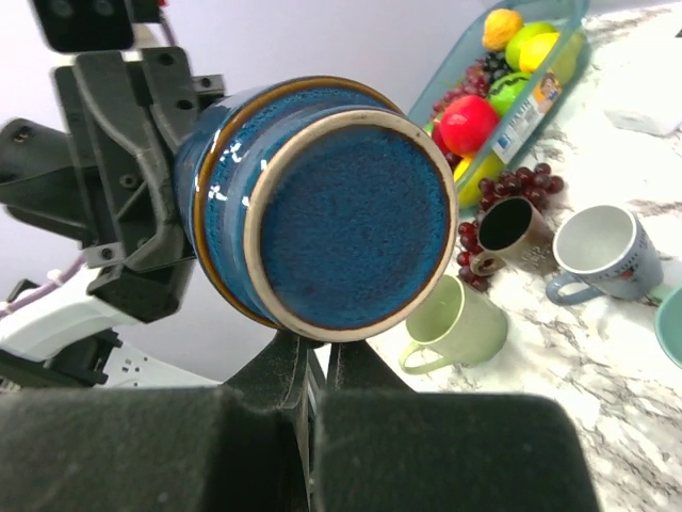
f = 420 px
Operator: Quick one: the point at (554, 175) or the point at (88, 89), which is farther out from the camera?
Robot: point at (554, 175)
Operator: Could you estimate how far the point at (380, 233) is from the camera in cm? Just the number.
Robot: 9.7
Operator: What is the depth value of the point at (155, 426) in cm? Just the number.
Robot: 3.2
Operator: Measure the straight-line distance from the point at (492, 33) to the point at (155, 426). (Unit: cm) Just the number.
Robot: 75.6
Operator: Where along the depth axis is the point at (175, 352), counting from the camera in cm? Just the number.
Robot: 88.7
